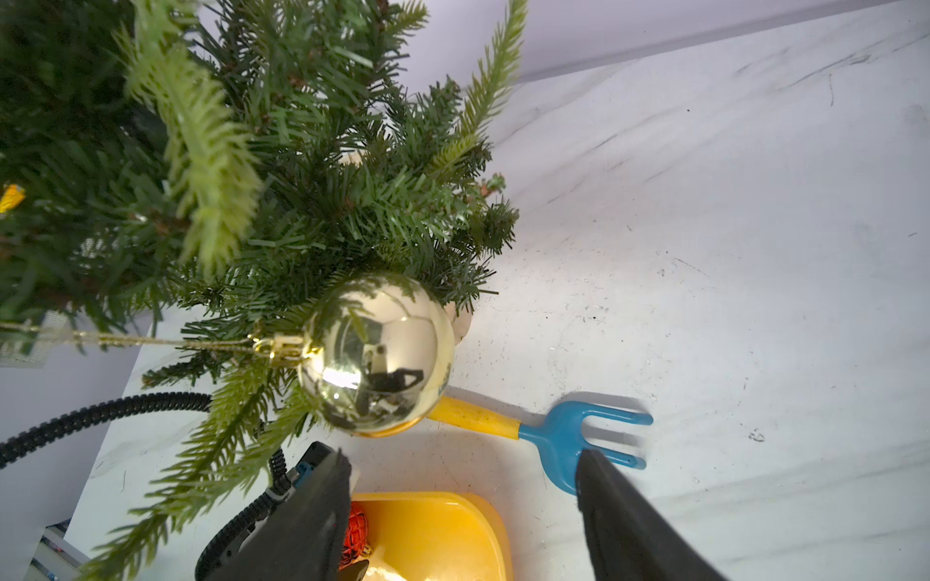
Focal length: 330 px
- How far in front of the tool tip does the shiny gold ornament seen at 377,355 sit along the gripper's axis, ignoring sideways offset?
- It's 0.027 metres.
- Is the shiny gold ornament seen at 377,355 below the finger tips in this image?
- No.
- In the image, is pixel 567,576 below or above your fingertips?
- In the image, pixel 567,576 is below the fingertips.
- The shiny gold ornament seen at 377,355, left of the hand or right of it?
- Left, judging by the image.
